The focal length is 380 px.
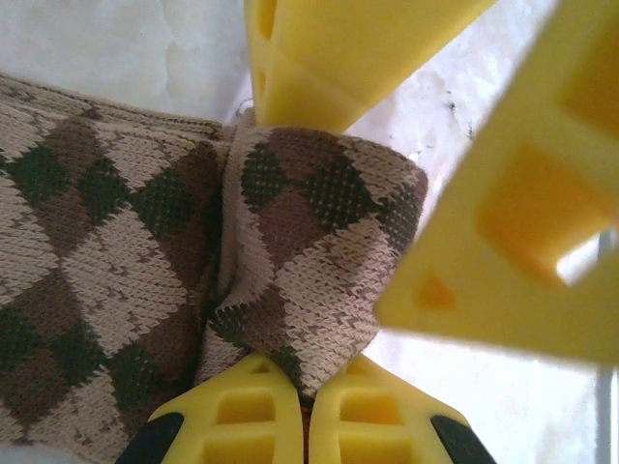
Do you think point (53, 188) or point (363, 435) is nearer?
point (363, 435)

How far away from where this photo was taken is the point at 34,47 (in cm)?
10.1

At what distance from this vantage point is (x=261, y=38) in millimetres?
81

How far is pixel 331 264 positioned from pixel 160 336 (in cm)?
4.3

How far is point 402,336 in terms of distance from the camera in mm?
142

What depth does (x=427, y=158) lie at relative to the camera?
0.543 feet

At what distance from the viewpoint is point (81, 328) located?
3.32 inches

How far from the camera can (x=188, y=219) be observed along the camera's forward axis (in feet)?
0.286

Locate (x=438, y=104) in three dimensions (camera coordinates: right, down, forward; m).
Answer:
(0.063, -0.060, 0.175)

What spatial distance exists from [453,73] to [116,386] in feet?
0.621

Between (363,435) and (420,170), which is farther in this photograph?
(420,170)

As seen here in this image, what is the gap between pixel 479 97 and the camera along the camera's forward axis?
19.1 centimetres

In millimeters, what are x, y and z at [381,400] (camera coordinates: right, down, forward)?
(15, 31, 70)

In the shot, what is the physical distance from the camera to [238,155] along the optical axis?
0.084 meters

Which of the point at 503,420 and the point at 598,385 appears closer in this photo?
the point at 503,420

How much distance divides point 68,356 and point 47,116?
0.054 meters

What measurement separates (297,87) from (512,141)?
5.6cm

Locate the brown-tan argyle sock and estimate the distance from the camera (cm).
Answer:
(309, 222), 7.5 cm
